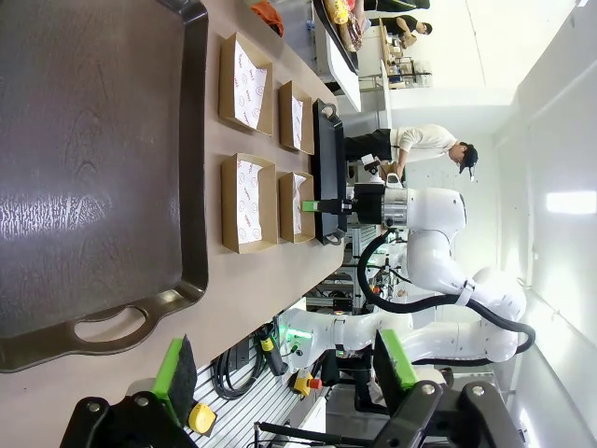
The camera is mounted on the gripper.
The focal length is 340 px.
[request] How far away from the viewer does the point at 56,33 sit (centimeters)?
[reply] around 21.2 cm
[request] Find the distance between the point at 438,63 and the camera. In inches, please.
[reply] around 137.2 in
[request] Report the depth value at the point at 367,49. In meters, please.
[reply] around 3.729 m
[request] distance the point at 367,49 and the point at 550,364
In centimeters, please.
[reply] around 397.6 cm
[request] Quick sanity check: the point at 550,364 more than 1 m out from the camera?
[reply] yep
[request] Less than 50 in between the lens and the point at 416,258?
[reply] yep
